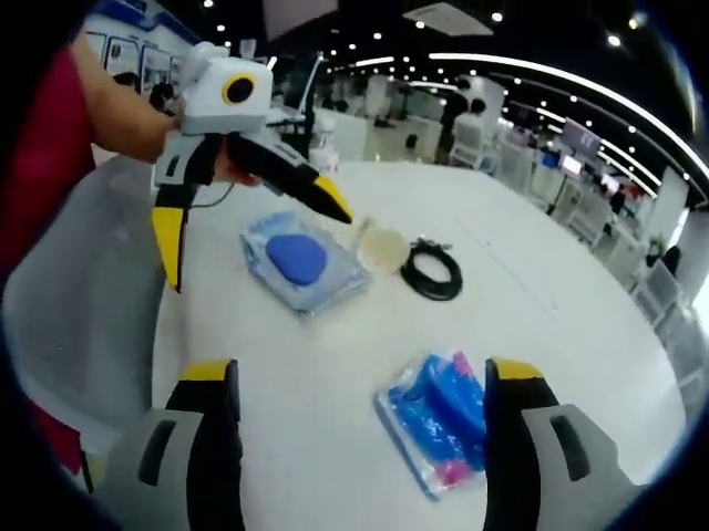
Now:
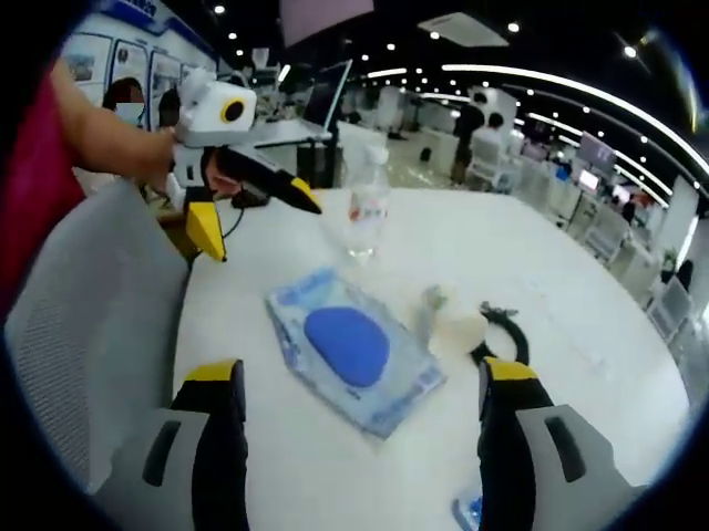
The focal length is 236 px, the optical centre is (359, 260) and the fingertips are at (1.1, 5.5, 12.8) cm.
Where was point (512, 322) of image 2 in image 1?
[446, 254]
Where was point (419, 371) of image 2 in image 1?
[348, 275]
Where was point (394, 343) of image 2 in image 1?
[331, 257]
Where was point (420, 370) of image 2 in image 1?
[349, 274]
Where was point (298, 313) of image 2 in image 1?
[262, 238]
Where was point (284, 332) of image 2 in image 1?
[250, 250]
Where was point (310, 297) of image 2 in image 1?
[273, 228]
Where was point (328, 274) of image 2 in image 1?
[288, 214]
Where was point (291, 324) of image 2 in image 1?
[256, 245]
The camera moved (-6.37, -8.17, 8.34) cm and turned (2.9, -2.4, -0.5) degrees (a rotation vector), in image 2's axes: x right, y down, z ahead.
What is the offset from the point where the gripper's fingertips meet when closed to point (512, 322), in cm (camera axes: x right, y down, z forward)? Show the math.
Match in image 1: (446, 254)
Lens distortion: too large to triangulate
Depth: about 28.3 cm
Right of the camera: about 22.3 cm
Down from the camera: about 9.1 cm
From the fingertips = (right, down, depth) - fingertips = (22.3, 9.1, 28.3) - (1.1, 5.5, 12.8) = (21.2, 3.6, 15.5) cm
Between the fingers? no
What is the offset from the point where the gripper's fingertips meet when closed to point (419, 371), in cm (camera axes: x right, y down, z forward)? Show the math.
Match in image 1: (348, 275)
Lens distortion: too large to triangulate
Depth: about 22.1 cm
Right of the camera: about 6.3 cm
Down from the camera: about 11.6 cm
From the fingertips = (right, down, depth) - fingertips = (6.3, 11.6, 22.1) - (1.1, 5.5, 12.8) = (5.2, 6.1, 9.3) cm
Between the fingers? no
